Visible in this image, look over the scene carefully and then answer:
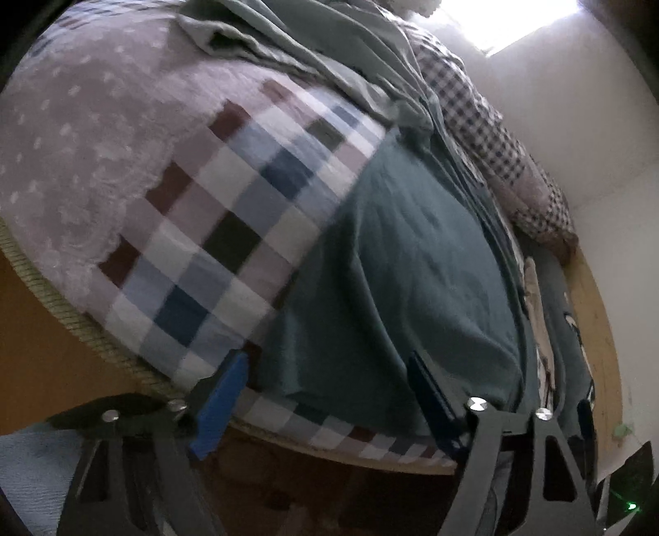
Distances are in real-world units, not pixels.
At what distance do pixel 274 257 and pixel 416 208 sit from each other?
0.391 feet

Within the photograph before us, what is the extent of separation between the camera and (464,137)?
2.274 feet

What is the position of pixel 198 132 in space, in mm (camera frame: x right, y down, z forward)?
(-67, -81, 104)

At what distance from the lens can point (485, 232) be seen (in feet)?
0.956

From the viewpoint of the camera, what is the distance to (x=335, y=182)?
5.60 inches

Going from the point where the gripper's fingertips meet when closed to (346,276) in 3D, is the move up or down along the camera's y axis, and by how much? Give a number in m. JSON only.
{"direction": "up", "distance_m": 0.040}

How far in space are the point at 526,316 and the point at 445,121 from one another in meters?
0.681

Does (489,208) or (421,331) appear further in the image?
(489,208)

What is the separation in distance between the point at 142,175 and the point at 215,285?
0.073m

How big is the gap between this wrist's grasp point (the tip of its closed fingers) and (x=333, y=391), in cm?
3.0

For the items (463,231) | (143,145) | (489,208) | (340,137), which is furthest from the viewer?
(489,208)

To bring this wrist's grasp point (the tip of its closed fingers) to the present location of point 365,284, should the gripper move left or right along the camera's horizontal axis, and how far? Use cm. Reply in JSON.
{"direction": "right", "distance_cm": 2.3}

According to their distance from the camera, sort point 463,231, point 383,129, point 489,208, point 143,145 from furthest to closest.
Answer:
point 489,208
point 463,231
point 383,129
point 143,145

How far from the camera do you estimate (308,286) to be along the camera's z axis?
136 millimetres

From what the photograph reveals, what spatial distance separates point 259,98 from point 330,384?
179 mm

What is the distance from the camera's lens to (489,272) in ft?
0.803

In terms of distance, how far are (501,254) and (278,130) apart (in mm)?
311

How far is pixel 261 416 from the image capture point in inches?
5.50

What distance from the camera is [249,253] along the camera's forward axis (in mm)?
127

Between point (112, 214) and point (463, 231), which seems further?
point (463, 231)

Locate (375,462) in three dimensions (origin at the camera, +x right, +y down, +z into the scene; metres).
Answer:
(0.044, 0.151, 0.177)

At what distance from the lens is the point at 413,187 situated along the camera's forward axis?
0.191 meters

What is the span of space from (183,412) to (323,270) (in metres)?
0.099

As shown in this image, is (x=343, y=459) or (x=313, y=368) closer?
(x=313, y=368)

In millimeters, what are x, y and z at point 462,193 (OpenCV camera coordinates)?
(175, -117, 273)

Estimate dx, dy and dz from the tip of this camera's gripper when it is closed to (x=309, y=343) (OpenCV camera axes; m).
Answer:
(-0.008, -0.004, 0.007)

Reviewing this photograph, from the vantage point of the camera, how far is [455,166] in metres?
0.331
